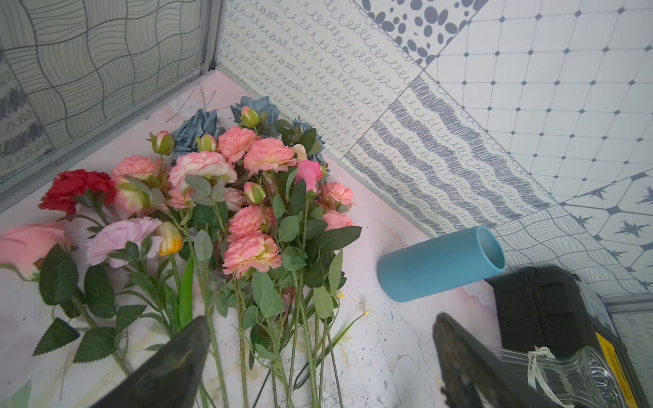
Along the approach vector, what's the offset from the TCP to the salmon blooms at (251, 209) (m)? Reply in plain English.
The salmon blooms at (251, 209) lies ahead of the gripper tips, along the gripper axis, by 0.224 meters.
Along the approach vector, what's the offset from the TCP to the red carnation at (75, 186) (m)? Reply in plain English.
The red carnation at (75, 186) lies ahead of the gripper tips, along the gripper axis, by 0.177 meters.
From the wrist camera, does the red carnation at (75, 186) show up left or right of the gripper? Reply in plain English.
The red carnation at (75, 186) is positioned to the gripper's left.
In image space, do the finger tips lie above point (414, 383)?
Yes.
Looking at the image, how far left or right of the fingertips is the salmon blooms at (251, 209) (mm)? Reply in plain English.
Lining my fingers up with the salmon blooms at (251, 209) takes a sideways move of 100 millimeters left.
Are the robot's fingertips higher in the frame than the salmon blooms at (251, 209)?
No.
